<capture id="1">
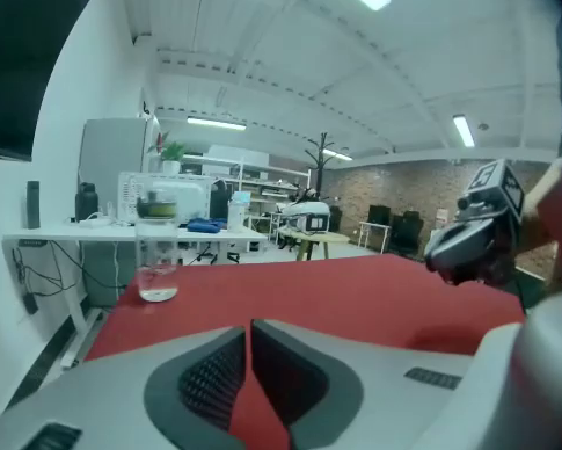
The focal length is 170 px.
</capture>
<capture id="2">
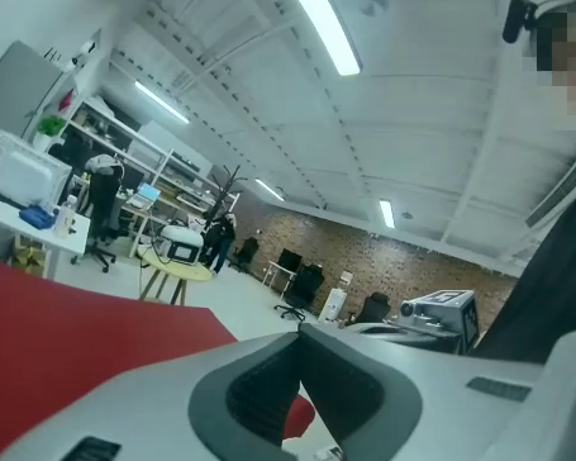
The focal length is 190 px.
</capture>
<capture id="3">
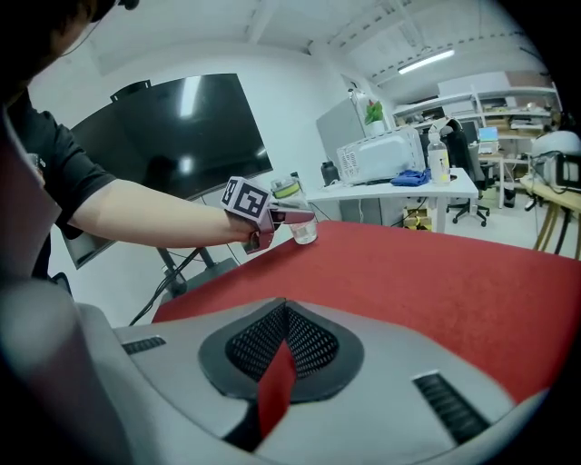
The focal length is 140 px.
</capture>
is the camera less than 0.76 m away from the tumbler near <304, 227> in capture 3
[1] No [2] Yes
[2]
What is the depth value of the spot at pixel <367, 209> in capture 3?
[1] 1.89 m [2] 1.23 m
[2]
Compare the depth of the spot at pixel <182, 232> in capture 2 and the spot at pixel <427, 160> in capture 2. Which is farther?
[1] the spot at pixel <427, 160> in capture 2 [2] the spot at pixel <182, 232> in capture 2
[1]
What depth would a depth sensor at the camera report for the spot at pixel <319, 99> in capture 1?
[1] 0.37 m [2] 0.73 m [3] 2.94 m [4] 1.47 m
[3]
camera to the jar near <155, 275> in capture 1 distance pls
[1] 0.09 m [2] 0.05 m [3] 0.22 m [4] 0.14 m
[3]
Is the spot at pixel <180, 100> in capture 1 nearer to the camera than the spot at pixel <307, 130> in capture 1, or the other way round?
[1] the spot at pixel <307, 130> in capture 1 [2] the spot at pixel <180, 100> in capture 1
[2]
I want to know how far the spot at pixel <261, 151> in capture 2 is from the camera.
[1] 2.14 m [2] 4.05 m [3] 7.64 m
[2]
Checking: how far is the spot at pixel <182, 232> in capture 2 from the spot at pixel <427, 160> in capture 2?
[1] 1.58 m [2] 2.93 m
[2]
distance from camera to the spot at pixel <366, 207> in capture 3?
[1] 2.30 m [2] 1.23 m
[2]
